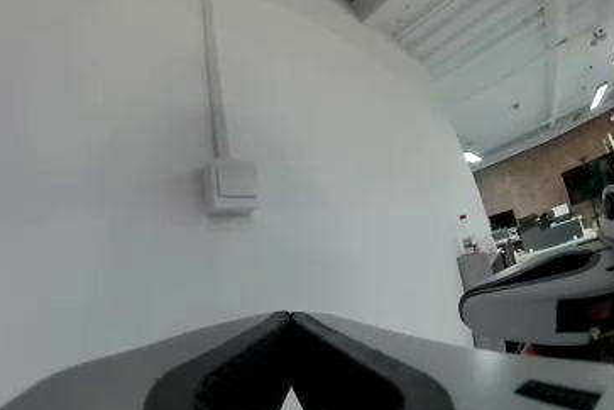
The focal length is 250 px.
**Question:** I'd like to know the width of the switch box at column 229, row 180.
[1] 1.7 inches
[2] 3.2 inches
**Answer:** 2

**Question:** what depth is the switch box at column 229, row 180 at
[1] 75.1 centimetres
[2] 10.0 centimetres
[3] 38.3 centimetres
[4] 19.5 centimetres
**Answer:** 3

